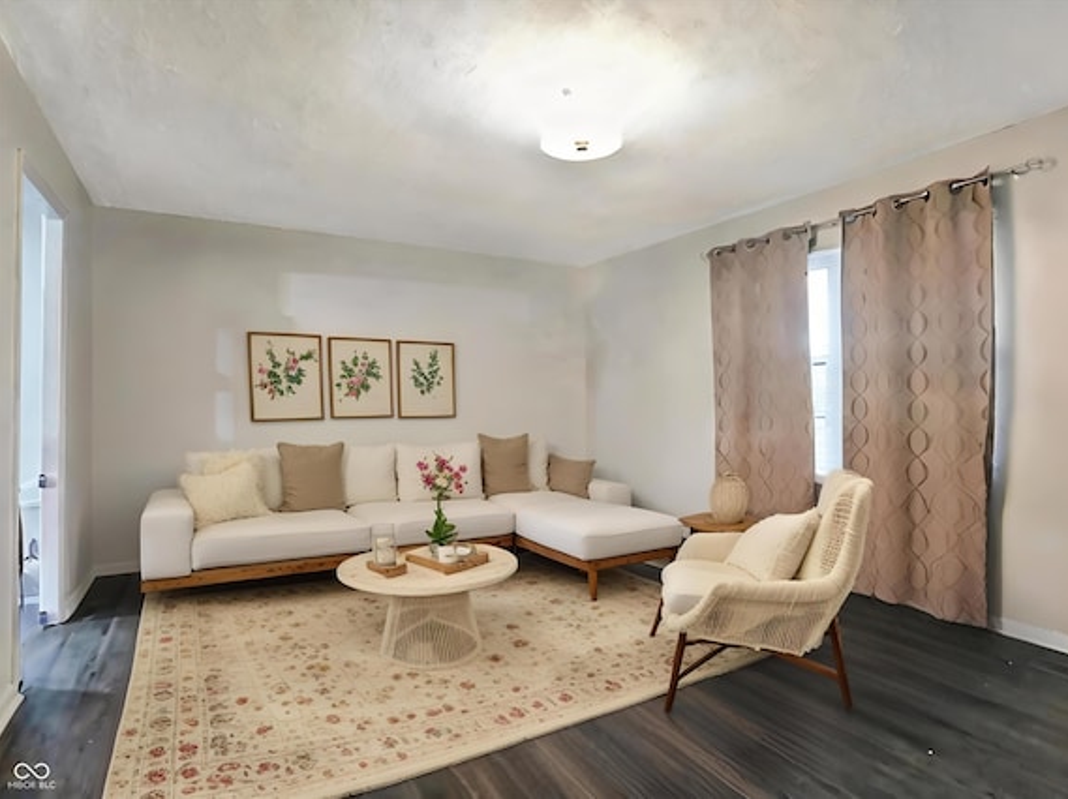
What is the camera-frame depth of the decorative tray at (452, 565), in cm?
307.1
